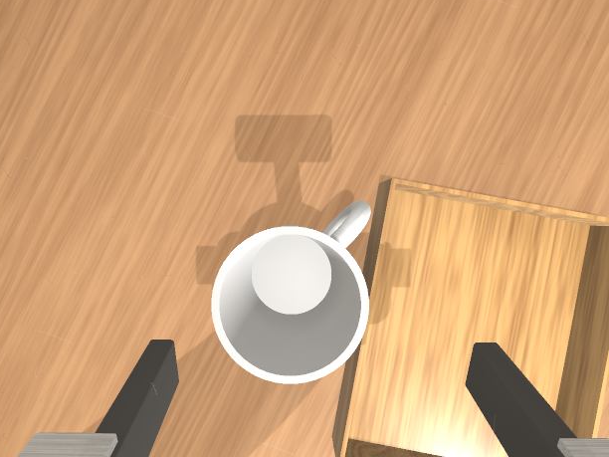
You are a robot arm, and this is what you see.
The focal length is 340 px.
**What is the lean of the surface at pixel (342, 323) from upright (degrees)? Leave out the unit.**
1

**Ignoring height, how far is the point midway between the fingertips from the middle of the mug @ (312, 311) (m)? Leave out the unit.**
0.013

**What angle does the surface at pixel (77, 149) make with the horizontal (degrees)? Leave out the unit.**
0

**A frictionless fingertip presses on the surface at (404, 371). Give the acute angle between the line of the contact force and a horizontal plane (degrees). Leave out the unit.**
90

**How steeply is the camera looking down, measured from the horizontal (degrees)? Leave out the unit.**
87

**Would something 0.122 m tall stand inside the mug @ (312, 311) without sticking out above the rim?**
no

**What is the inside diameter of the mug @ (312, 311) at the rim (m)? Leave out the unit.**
0.066

